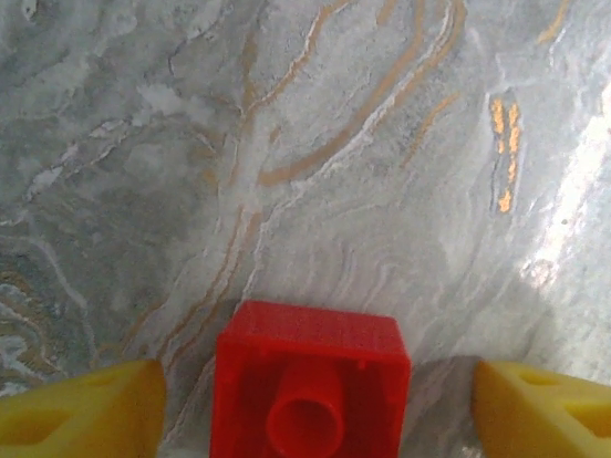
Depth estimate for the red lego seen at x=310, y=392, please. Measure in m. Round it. 0.07m
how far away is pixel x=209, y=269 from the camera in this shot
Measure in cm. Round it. 10cm
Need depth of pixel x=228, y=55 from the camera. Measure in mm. 88mm
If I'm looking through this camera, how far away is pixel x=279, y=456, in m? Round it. 0.08m
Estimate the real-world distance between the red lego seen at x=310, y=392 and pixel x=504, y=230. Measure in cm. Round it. 5cm
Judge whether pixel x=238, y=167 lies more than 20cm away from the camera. no
